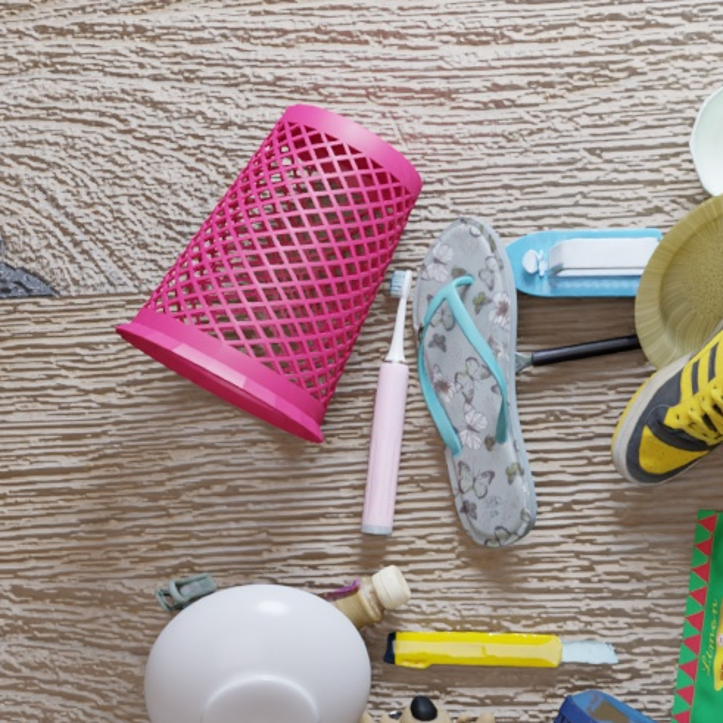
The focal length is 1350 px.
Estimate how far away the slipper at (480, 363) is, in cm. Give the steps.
Edge pixels: (456, 220), (487, 545)
Physical span parallel to the image plane ≈ 26.5 cm
Span in the image = √((487 - 456)² + (545 - 220)²) = 326 px
Distance from the camera = focal length · physical span / span in the image = 1350 · 26.5 / 326 = 109.7 cm
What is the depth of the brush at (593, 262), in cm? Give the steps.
Edge pixels: (505, 249), (657, 246)
Physical span parallel to the image plane ≈ 12.3 cm
Span in the image = √((657 - 505)² + (249 - 246)²) = 152 px
Distance from the camera = focal length · physical span / span in the image = 1350 · 12.3 / 152 = 109.2 cm
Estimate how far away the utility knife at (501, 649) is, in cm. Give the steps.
Edge pixels: (386, 649), (615, 651)
Physical span parallel to the image plane ≈ 18.5 cm
Span in the image = √((615 - 386)² + (651 - 649)²) = 229 px
Distance from the camera = focal length · physical span / span in the image = 1350 · 18.5 / 229 = 109.1 cm
